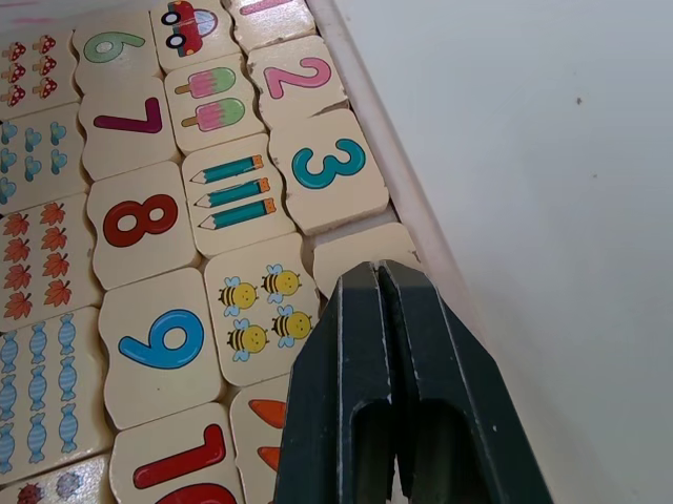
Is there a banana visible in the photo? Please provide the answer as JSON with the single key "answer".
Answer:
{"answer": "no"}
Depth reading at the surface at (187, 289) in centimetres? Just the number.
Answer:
10.7
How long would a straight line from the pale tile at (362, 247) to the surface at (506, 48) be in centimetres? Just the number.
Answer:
8.9
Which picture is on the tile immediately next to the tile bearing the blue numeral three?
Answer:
Three teal pencils
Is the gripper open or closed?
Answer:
Closed
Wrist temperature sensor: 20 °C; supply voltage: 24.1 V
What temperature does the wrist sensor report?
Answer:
The wrist sensor reports a temperature of 20 °C.
